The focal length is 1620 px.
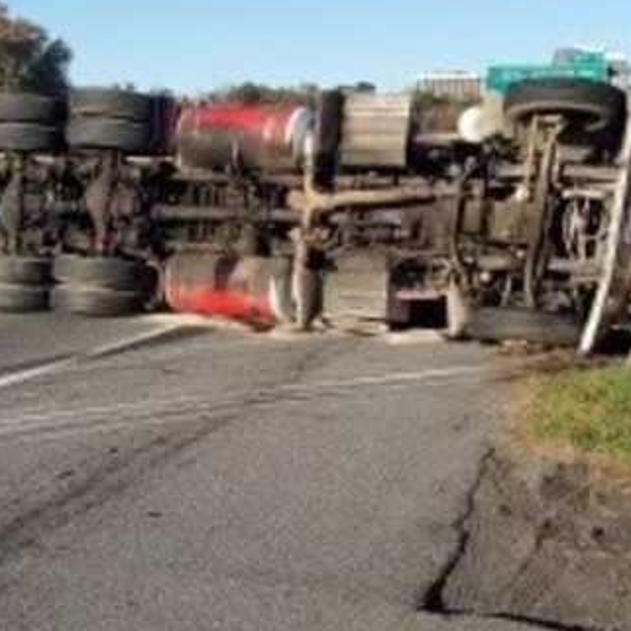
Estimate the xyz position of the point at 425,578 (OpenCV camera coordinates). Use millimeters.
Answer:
(375, 899, 5545)

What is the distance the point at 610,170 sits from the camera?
40.9 feet

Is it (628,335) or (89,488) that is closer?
(89,488)

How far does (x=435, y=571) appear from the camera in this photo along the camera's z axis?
5.66 metres

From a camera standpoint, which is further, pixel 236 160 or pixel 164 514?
pixel 236 160

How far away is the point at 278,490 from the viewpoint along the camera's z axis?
6948 millimetres

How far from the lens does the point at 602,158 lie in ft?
42.1

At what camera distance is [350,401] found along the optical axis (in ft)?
31.6

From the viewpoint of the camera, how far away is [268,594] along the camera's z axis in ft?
17.4

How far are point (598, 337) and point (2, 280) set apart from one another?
6263 mm

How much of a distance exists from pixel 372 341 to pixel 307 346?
0.65 metres

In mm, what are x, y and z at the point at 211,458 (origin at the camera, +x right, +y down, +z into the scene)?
(-496, 683, 7690)

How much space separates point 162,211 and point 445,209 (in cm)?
313

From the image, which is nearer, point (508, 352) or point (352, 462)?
point (352, 462)

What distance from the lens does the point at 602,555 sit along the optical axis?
591 cm

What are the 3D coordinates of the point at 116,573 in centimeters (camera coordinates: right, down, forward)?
(-68, 89, 556)

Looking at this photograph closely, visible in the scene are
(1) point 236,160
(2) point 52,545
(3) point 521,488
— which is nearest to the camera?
(2) point 52,545

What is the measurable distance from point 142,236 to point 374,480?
8.44 m

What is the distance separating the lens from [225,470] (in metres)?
7.38

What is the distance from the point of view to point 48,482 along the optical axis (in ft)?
23.3

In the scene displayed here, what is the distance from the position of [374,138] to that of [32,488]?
23.6 feet

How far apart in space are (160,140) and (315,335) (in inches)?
104

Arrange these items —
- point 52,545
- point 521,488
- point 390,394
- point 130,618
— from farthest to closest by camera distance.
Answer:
point 390,394 > point 521,488 > point 52,545 > point 130,618
